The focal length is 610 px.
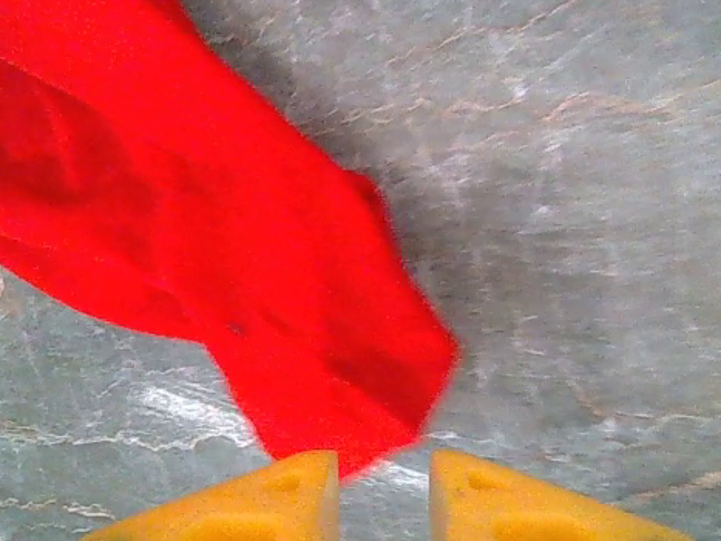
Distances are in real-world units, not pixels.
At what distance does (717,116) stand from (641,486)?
0.097m

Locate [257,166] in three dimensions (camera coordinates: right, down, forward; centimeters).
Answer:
(-2.6, -2.6, 15.3)

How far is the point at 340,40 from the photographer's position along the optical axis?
0.538 feet

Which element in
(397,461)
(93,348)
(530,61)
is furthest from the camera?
(93,348)

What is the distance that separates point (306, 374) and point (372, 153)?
6.2 cm

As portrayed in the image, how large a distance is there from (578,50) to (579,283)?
6.0 cm

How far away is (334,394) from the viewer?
15.7cm

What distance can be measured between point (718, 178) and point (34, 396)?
0.698ft

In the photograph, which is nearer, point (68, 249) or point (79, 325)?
point (68, 249)

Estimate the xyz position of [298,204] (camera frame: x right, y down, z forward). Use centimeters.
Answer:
(-1.6, -1.7, 15.3)

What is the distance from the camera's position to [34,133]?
0.565ft

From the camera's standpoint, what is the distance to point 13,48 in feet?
0.516

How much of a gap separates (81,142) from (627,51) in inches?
5.78

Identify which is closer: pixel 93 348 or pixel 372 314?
pixel 372 314

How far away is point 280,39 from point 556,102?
7.8cm

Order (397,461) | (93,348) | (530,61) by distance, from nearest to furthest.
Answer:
(530,61), (397,461), (93,348)

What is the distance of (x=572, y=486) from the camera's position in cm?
16.2

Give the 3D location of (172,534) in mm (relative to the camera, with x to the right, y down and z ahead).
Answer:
(-21, 29, 69)

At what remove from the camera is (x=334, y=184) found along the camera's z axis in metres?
0.151

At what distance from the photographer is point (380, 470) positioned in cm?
17.5

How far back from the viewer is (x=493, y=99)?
0.511 feet

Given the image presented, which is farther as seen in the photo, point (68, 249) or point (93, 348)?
point (93, 348)

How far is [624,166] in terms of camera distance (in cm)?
15.0
